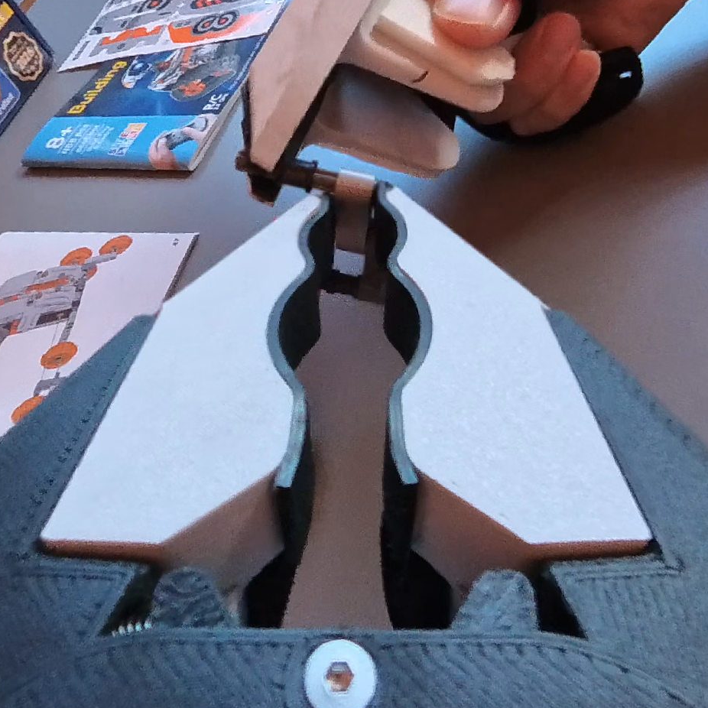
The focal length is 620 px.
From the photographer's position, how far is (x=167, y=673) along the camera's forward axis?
0.056m

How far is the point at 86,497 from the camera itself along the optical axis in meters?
0.073

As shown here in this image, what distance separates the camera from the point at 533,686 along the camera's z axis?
0.055 m

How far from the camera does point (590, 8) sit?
193 mm

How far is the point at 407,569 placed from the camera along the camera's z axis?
7.01 inches
